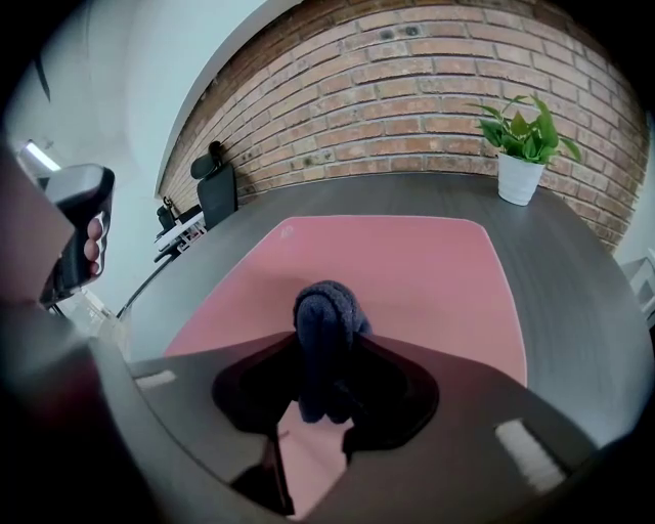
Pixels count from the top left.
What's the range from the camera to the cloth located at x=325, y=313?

8.1 centimeters

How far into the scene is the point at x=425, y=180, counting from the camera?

36.3 centimeters

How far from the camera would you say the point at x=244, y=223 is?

45.4 centimeters

